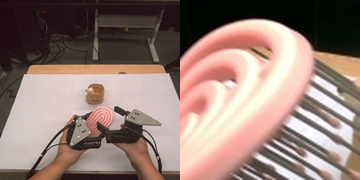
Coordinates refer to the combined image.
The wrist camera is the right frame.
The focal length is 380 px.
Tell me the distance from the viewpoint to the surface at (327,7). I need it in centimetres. About 154.7 centimetres from the camera.
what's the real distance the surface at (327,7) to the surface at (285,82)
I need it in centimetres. roughly 151.9 centimetres
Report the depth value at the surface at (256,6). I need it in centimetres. Around 154.8 centimetres.
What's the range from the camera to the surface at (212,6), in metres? Roughly 1.548 metres from the viewpoint.
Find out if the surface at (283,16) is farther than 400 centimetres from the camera no
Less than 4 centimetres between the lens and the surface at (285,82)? no
